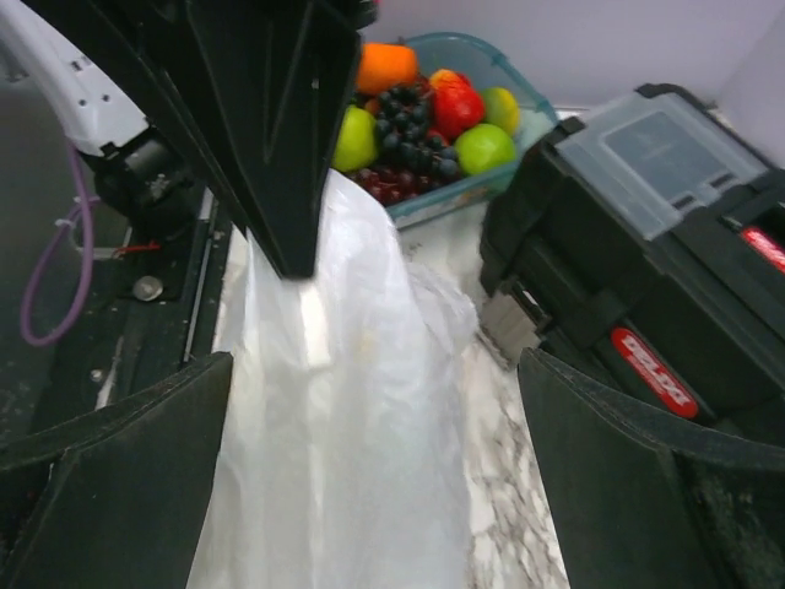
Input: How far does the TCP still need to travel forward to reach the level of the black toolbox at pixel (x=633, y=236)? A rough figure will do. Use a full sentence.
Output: In the gripper's forward direction, the gap from the tips to the black toolbox measures 0.17 metres.
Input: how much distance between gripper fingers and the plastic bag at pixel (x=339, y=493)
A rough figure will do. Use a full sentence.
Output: The plastic bag sits 0.04 metres from the gripper's fingertips.
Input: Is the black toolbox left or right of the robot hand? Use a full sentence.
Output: Measured against the claw, the black toolbox lies right.
